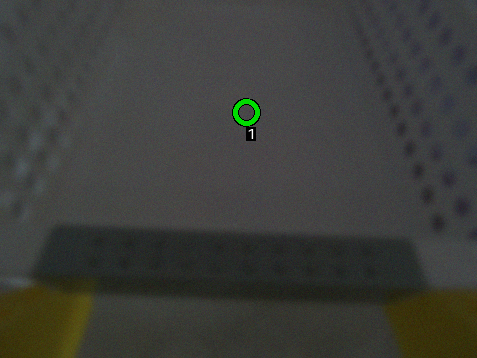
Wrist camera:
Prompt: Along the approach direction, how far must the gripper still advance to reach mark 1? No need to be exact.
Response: 13 centimetres

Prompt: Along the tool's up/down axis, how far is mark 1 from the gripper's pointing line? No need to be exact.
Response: up by 3 centimetres

